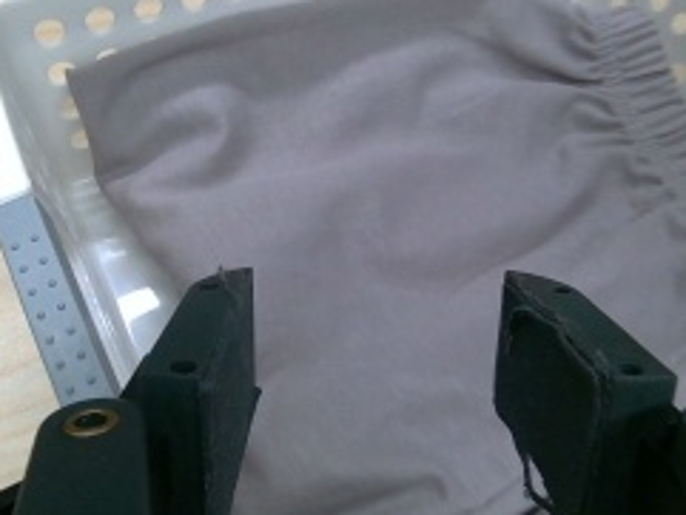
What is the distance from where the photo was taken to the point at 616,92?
26.6 cm

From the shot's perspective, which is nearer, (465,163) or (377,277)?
(377,277)

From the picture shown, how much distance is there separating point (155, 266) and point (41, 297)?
0.315ft

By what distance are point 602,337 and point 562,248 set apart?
166 mm

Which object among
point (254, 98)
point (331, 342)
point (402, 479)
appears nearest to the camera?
point (402, 479)

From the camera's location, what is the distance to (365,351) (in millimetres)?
204

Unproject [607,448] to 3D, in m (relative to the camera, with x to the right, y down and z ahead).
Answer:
(0.033, 0.024, 0.076)

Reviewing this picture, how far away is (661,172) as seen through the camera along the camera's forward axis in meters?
0.26

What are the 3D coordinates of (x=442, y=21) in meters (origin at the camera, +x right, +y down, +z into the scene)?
(0.040, -0.094, 0.252)

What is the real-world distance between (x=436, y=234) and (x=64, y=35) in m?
0.14

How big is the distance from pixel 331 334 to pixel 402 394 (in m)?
0.03

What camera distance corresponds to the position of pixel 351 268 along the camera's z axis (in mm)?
215

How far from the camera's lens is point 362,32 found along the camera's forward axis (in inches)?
9.37

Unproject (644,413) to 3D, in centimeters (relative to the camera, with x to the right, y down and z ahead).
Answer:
(3.7, 1.9, 7.5)

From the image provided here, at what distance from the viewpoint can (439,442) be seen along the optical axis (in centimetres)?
19.1

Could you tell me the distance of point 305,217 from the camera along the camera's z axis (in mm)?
214

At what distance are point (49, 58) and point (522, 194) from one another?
0.17 metres

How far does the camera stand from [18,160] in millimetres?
143

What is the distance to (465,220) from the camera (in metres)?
0.23

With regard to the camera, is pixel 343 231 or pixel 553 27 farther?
pixel 553 27

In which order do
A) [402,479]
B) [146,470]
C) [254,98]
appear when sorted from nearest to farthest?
[146,470] < [402,479] < [254,98]

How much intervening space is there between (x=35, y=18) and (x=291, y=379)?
5.04 inches

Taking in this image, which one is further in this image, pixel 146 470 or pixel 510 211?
pixel 510 211
